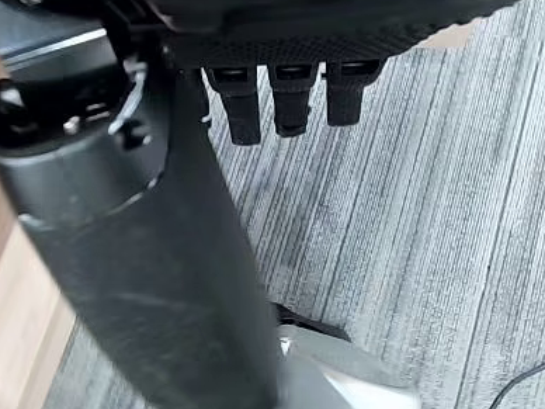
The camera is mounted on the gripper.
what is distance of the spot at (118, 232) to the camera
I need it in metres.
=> 0.072 metres from the camera.
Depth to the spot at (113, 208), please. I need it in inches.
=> Roughly 2.7 inches.
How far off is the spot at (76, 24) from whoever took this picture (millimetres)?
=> 58 millimetres from the camera.
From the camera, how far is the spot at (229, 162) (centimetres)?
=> The camera is 59.3 centimetres from the spot at (229, 162).
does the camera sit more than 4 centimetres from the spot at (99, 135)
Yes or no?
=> yes
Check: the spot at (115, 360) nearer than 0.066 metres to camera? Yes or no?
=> no
